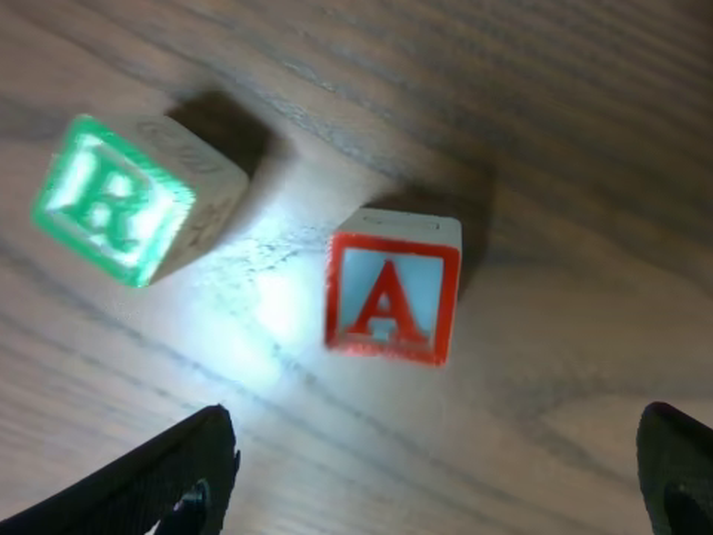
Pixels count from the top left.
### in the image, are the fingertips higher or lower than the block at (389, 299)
lower

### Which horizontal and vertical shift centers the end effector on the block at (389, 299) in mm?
8 mm to the left, then 21 mm up

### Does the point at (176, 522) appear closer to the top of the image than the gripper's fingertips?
no

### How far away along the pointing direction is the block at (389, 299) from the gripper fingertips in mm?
19 mm

